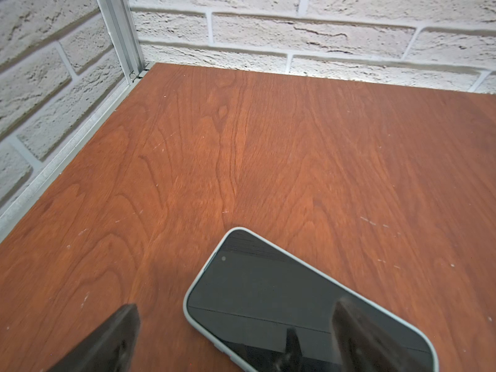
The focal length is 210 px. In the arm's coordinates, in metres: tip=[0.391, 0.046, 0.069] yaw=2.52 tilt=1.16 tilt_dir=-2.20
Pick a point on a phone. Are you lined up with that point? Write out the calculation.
Phone: pixel (274, 313)
Spot straight below the gripper: (237, 326)
Error right in the image ≈ 0.023 m
Error up in the image ≈ 0.007 m
Image right, in the arm's axes = (cos(yaw), sin(yaw)) = (cos(2.52), sin(2.52)) = (-0.813, 0.582)
Image up, in the arm's axes = (-sin(yaw), cos(yaw)) = (-0.582, -0.813)
Move = error right × image right + error up × image up = 0.023 × (-0.813, 0.582) + 0.007 × (-0.582, -0.813) = (-0.023, 0.008) m
New position = tip + move = (0.391, 0.046) + (-0.023, 0.008) = (0.368, 0.054) m
Length of the move = √((-0.023)² + 0.008²) = 0.024 m
Lined up (within 0.02 m)? 0.024 ≥ 0.02, so no
